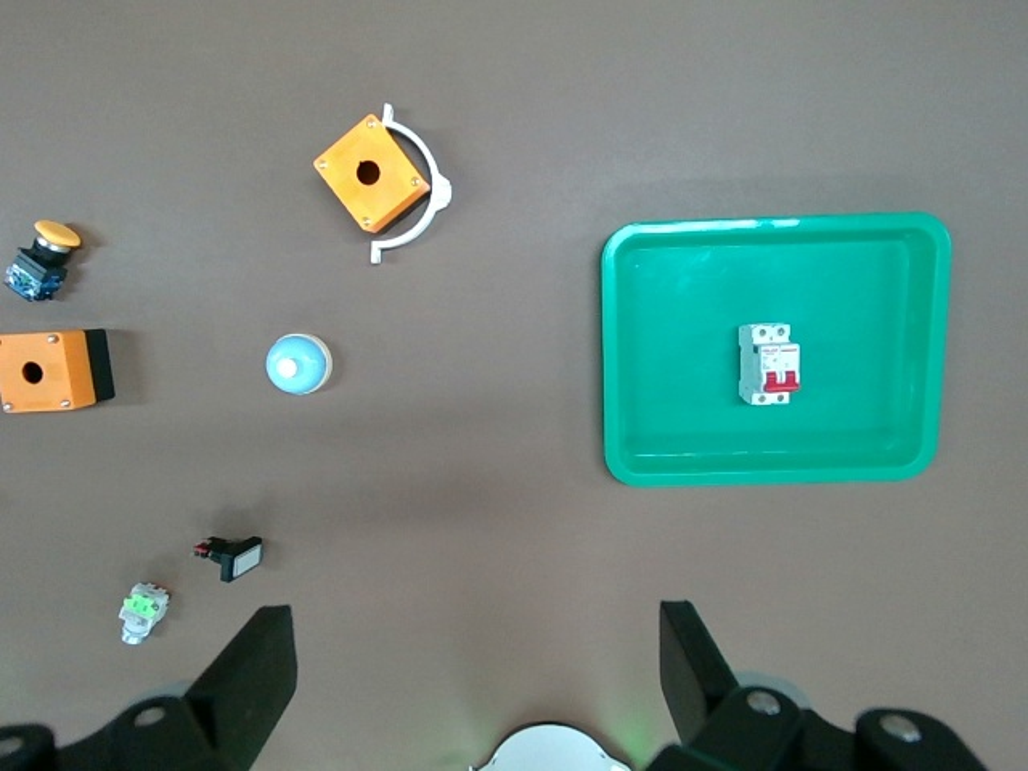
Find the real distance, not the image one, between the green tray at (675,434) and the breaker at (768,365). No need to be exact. Approx. 13 cm
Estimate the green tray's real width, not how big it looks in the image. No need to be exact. Approx. 33 cm
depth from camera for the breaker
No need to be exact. Approx. 58 cm
